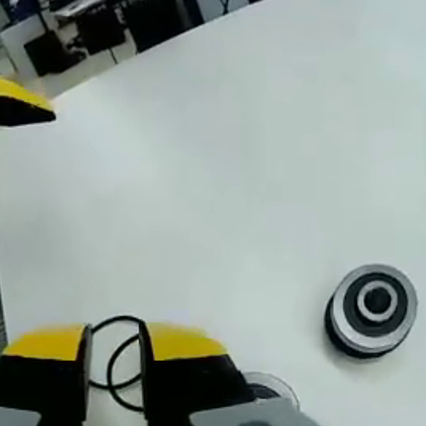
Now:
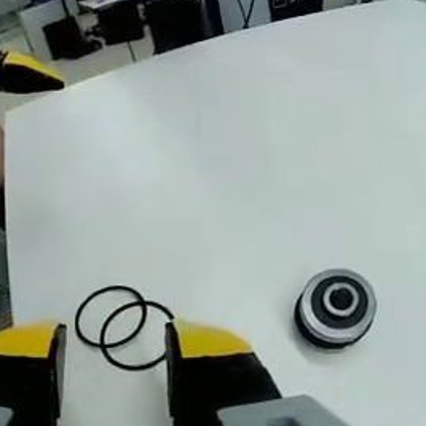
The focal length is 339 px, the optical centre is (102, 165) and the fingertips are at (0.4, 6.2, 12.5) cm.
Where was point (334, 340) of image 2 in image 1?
[372, 349]
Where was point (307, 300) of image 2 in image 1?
[338, 305]
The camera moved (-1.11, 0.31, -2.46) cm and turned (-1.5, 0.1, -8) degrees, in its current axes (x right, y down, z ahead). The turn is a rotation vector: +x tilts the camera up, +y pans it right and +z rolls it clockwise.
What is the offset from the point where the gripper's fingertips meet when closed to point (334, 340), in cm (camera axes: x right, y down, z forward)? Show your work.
Same point in image 1: (372, 349)
Lens distortion: too large to triangulate
Depth ≈ 11.3 cm
Right of the camera ≈ 10.7 cm
Down from the camera ≈ 8.0 cm
Offset = (right, down, depth) - fingertips = (10.7, 8.0, 11.3) - (0.4, 6.2, 12.5) = (10.3, 1.8, -1.2) cm
Between the fingers? no
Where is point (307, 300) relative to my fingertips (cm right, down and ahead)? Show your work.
Same point in image 1: (338, 305)
Lens distortion: too large to triangulate
Depth ≈ 13.3 cm
Right of the camera ≈ 9.9 cm
Down from the camera ≈ 6.6 cm
Offset = (right, down, depth) - fingertips = (9.9, 6.6, 13.3) - (0.4, 6.2, 12.5) = (9.5, 0.4, 0.8) cm
Between the fingers? no
